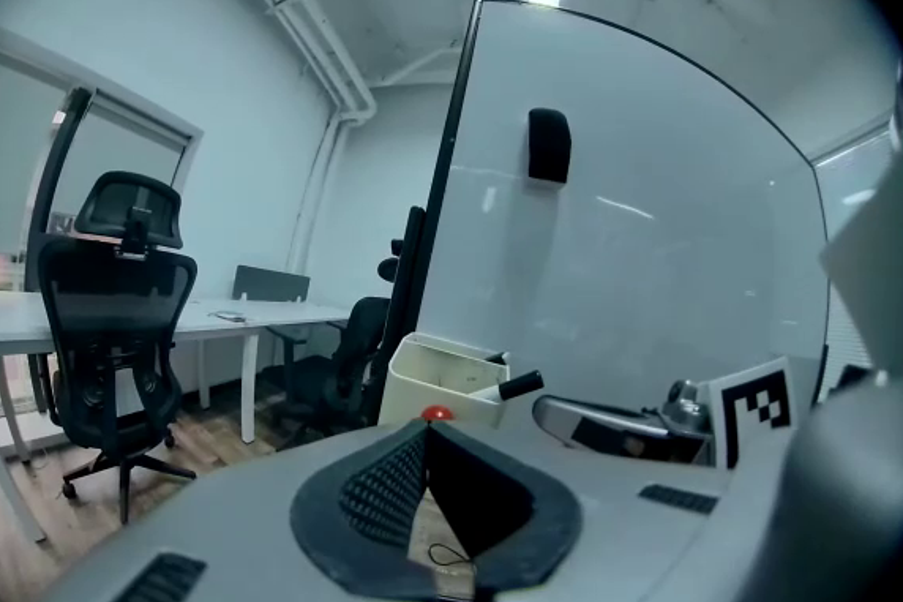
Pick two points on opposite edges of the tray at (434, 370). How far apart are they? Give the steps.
True span: about 10.6 cm
Edge pixels: (387, 376), (499, 393)
Apparent span = sqrt((499 - 387)^2 + (393 - 376)^2) = 113 px
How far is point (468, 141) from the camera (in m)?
0.30
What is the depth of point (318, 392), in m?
1.13
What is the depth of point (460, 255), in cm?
30.7
